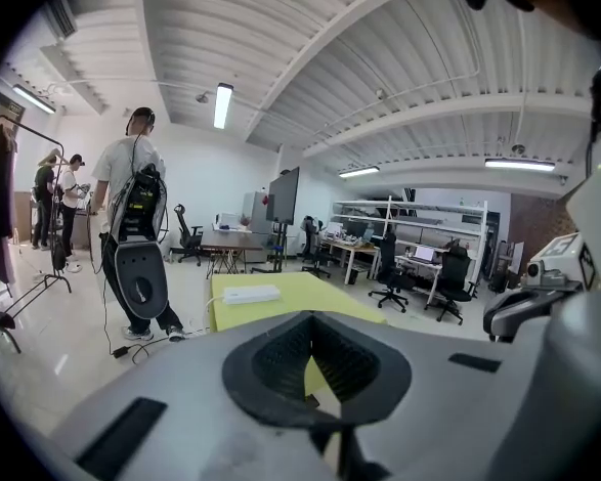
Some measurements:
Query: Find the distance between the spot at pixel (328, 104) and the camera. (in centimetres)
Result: Its depth is about 189.5 cm.
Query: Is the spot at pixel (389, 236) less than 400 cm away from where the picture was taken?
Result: yes
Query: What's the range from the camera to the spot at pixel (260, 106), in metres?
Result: About 1.955 m.
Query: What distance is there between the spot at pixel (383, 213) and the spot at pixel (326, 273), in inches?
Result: ~121.3 in
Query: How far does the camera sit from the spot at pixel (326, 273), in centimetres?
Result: The depth is 318.3 cm.
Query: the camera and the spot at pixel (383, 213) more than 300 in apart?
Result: no
